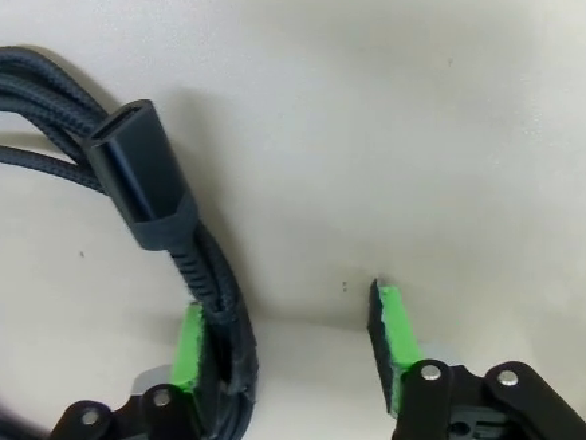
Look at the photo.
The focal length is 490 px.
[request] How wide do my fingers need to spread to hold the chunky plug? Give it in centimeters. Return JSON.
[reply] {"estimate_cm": 1.7}
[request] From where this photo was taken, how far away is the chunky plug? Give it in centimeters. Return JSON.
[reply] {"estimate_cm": 10.0}
